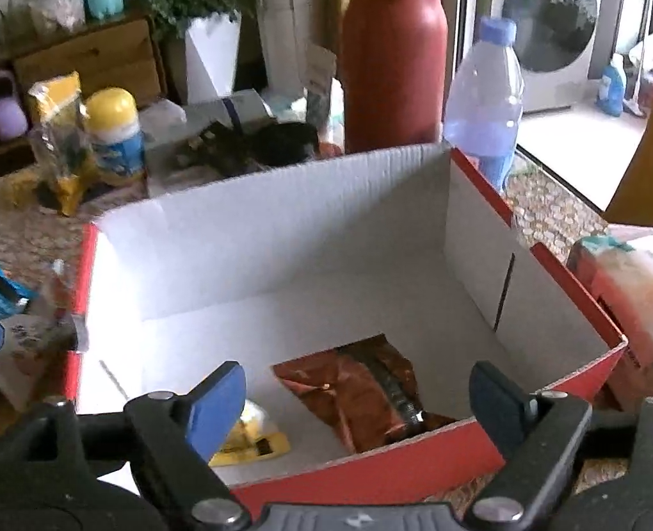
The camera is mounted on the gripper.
Prompt: please estimate depth for the point at <196, 150>
Give it in inches. A rough figure will do.
Response: 21 inches

Prompt: Report the depth value at the point at <471, 20>. Give it in inches. A rough figure will do.
Response: 53 inches

Prompt: I want to know how far the point at <69, 84> is from the camera. Give it in inches. A rough figure will do.
Response: 18 inches

Prompt: Find the distance between the point at <585, 161> and the camera. Give it in inches. A rough figure will do.
Response: 61 inches

Prompt: Estimate how far the point at <445, 249> lies from the point at <103, 157> in the physical scene. Give it in inches. A rough figure will do.
Response: 15 inches

Prompt: So which is further, the point at <103, 157> or the point at <175, 436>?
Response: the point at <103, 157>

Prompt: Check: the point at <445, 249> nearer than 9 inches to camera? Answer yes or no.
Response: no

